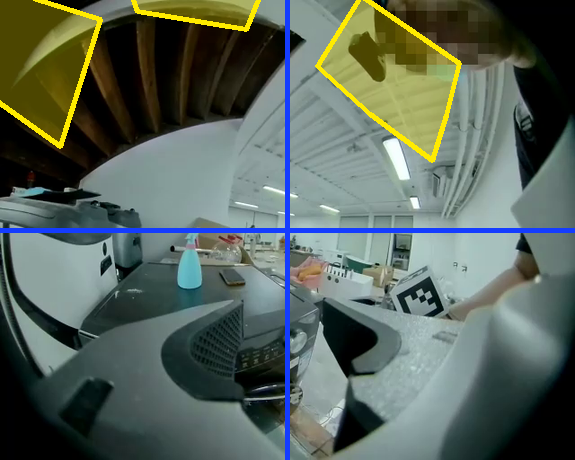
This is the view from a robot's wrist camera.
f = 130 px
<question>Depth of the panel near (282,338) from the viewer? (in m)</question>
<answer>0.28</answer>
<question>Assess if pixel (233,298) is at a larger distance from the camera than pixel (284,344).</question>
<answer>yes</answer>
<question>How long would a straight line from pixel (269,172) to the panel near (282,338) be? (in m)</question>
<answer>3.73</answer>
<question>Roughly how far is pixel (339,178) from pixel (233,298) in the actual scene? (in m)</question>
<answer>3.73</answer>
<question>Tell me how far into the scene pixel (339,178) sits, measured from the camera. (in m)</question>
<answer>3.35</answer>
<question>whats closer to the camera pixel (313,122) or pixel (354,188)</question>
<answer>pixel (313,122)</answer>
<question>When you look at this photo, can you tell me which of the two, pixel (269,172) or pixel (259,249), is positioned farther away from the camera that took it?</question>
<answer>pixel (259,249)</answer>
